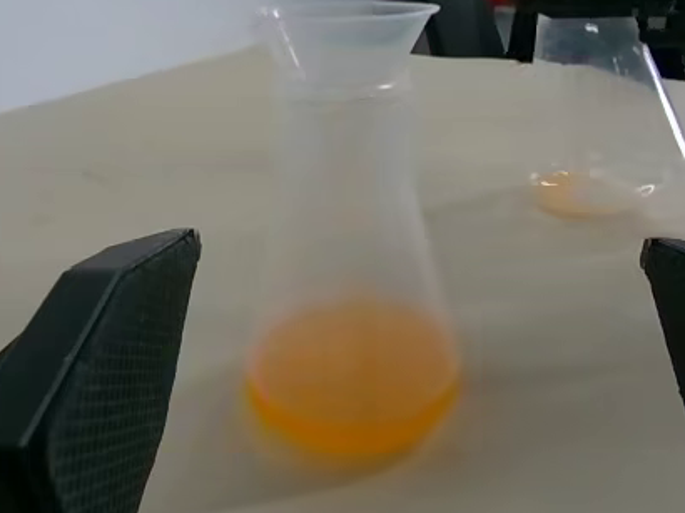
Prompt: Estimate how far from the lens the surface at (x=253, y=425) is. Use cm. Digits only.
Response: 25.3

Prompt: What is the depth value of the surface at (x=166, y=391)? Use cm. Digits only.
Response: 8.8

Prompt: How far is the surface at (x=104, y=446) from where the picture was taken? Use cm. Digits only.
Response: 6.9

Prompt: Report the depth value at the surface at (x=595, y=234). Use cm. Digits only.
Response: 38.5

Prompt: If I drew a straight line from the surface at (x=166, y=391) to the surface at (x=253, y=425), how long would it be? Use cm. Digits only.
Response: 17.1

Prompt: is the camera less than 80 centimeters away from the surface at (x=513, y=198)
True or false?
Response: true

